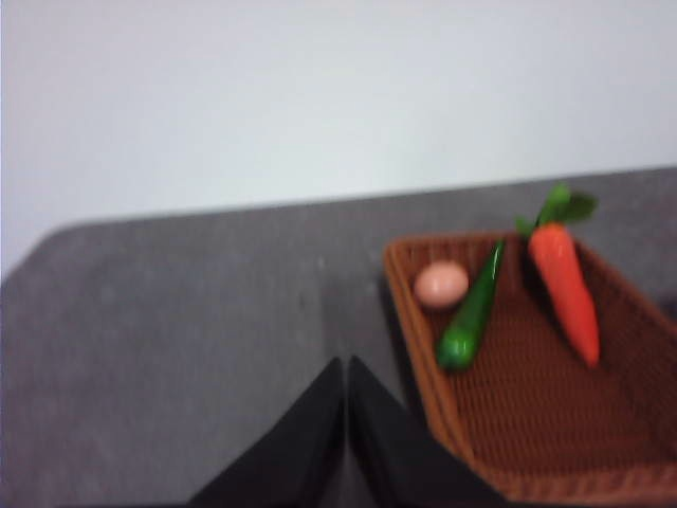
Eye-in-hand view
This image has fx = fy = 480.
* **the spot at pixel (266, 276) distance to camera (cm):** 56
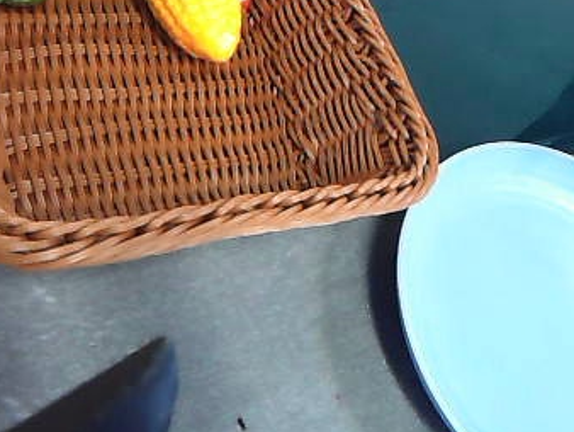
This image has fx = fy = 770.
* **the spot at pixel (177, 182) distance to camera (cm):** 35
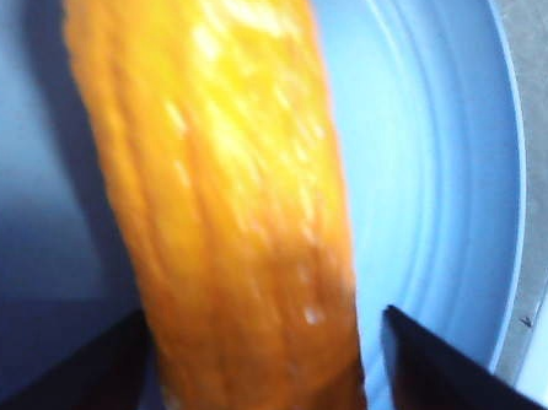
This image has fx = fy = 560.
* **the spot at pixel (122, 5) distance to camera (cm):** 10
